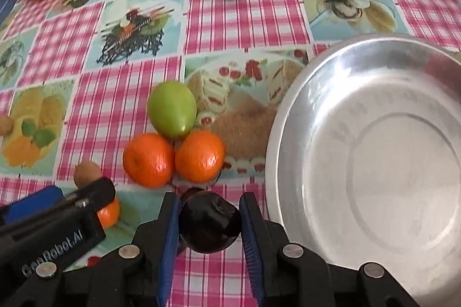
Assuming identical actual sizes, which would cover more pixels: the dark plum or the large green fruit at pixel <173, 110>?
the dark plum
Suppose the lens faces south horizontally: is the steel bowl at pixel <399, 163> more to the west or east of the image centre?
west
